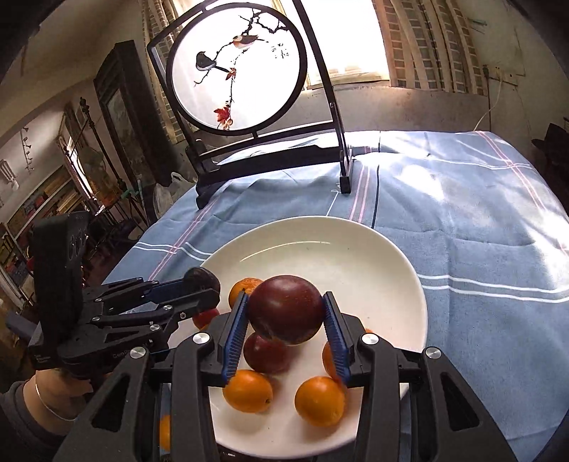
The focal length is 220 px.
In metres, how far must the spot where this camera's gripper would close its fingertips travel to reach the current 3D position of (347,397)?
0.093

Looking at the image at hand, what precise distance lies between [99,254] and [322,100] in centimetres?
371.6

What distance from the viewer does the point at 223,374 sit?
6.1 centimetres

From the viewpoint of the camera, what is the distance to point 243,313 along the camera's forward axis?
102mm

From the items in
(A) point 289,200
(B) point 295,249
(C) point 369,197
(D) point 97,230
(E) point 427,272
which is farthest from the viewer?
(D) point 97,230

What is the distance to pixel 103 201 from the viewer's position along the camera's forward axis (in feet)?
7.095

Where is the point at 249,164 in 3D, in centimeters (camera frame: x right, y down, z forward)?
(-8.2, -17.5, 46.5)

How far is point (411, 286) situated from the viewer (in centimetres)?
16.2

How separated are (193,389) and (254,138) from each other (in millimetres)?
449

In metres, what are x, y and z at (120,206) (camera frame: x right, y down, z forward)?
(-2.313, -0.495, 2.387)

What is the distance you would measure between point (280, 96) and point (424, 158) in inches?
12.25

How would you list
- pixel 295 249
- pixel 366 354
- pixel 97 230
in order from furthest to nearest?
pixel 97 230
pixel 295 249
pixel 366 354

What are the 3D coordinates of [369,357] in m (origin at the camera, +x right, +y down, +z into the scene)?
(0.030, 0.042, 0.067)

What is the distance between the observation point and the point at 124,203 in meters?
2.160

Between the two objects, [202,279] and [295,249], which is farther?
[295,249]

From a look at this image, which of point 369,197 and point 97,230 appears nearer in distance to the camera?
point 369,197

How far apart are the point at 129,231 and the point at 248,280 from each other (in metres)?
2.900

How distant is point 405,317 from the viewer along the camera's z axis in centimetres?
15.2

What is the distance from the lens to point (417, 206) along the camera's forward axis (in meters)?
0.275

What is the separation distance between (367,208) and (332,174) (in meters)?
0.146

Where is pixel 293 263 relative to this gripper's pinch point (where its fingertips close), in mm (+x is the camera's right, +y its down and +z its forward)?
(8, -12, 129)

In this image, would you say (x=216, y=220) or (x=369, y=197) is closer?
(x=369, y=197)

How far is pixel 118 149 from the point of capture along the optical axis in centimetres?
136.8

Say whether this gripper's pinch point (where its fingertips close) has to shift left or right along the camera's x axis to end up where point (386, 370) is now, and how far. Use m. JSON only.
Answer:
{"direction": "right", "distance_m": 0.031}

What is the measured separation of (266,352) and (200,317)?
0.292ft

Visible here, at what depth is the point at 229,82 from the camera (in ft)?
1.108

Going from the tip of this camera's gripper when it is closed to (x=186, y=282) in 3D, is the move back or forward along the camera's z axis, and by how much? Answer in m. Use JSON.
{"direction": "forward", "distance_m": 0.062}
